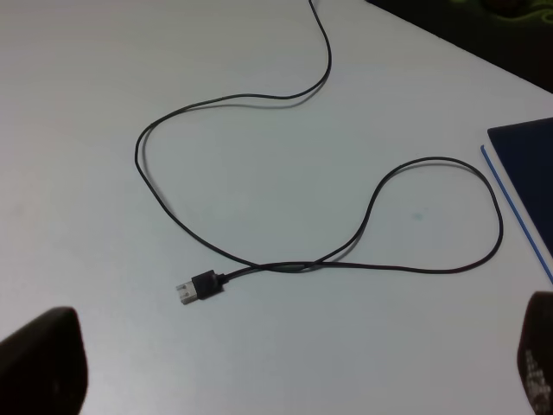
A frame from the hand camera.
lateral delta fingertips to the plug at x=197, y=287
Use inches. Return JSON. Count right as positive.
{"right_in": -2.3}
